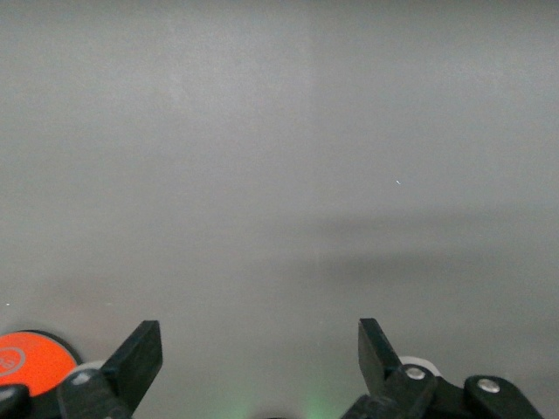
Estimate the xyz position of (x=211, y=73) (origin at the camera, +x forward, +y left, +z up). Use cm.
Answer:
(51.5, 10.8, 21.3)

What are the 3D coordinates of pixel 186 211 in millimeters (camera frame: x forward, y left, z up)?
(562, 159, 3)

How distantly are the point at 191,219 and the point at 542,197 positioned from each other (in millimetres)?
587

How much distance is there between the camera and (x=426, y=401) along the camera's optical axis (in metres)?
0.094

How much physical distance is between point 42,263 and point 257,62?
0.494 meters

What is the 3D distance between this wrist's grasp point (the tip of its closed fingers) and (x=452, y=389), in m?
0.087

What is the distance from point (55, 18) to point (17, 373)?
0.558 metres

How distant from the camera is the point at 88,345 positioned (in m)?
0.612

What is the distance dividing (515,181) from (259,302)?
477 millimetres

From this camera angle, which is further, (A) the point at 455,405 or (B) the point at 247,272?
(B) the point at 247,272

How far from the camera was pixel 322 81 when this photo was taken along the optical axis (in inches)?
20.41

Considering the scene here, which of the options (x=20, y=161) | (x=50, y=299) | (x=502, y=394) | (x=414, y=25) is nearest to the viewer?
(x=502, y=394)

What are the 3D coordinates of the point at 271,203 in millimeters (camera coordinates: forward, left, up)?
(560, 18, 16)

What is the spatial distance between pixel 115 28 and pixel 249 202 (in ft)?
1.076

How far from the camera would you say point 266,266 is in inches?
22.97

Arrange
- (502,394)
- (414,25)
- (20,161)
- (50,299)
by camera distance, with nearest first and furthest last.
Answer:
(502,394), (414,25), (20,161), (50,299)

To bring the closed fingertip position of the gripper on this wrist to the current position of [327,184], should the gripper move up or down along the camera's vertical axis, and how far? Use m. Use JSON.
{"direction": "up", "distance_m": 0.109}

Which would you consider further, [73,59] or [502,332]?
[502,332]

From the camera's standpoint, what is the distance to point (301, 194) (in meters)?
0.557

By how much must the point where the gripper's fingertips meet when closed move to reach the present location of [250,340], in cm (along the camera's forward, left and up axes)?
(44.9, 4.8, -16.8)

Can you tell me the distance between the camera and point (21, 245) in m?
0.571

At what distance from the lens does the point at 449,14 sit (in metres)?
0.499

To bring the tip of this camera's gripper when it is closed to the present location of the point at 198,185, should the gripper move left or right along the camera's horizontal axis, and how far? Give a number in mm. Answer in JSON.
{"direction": "left", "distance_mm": 126}

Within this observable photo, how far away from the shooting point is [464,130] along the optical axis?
21.10 inches

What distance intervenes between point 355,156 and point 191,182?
0.269 meters

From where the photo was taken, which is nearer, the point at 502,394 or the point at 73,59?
the point at 502,394

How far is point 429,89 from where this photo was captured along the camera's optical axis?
0.522m
